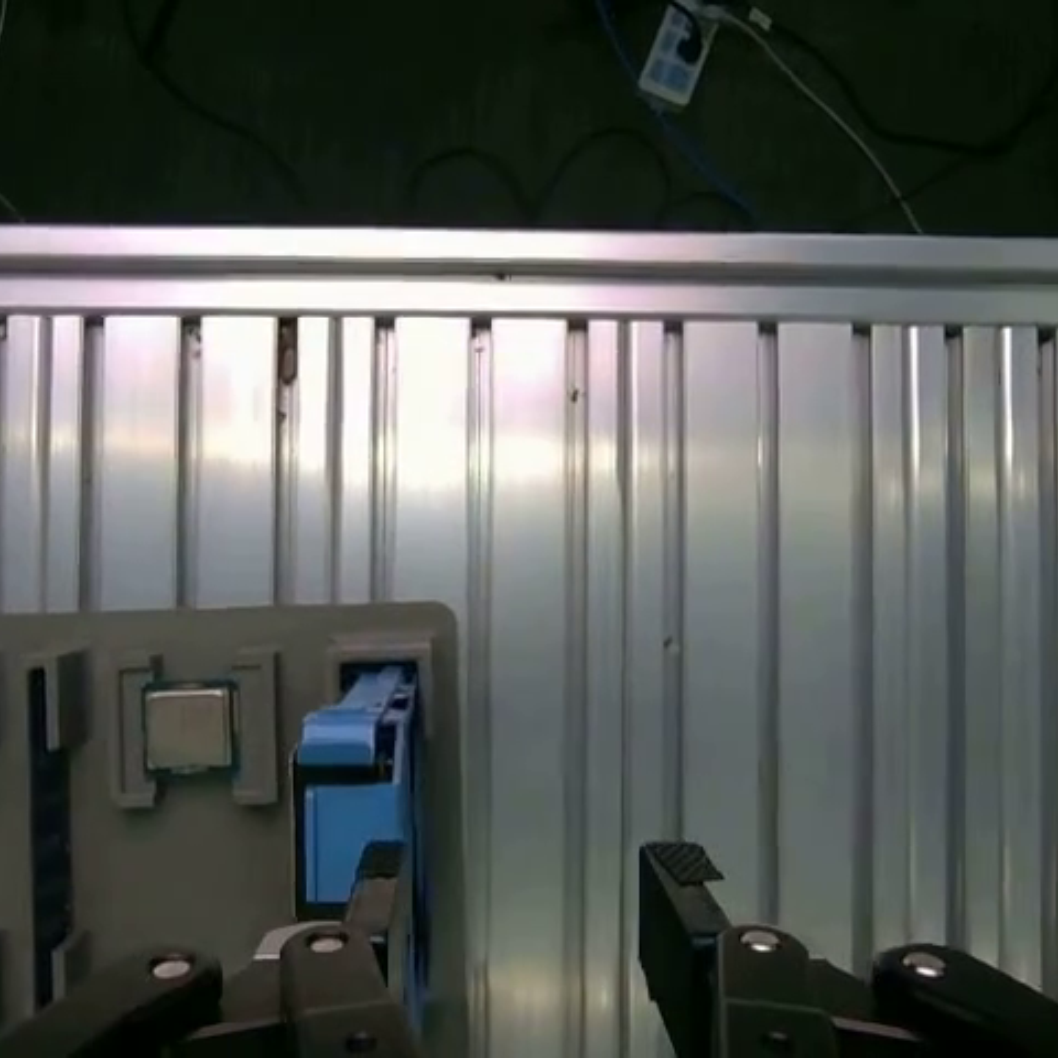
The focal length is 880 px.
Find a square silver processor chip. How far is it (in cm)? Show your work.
Location: (188, 717)
Edge pixels: (146, 728), (232, 728)
Size in the image = 232 - 146 = 86 px
Actual size: about 3.3 cm
Distance = focal length * actual size / size in the image = 880 * 3.3 / 86 = 33.8 cm
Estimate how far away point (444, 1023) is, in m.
0.346
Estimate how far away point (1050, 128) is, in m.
1.231
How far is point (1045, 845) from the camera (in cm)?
36.0
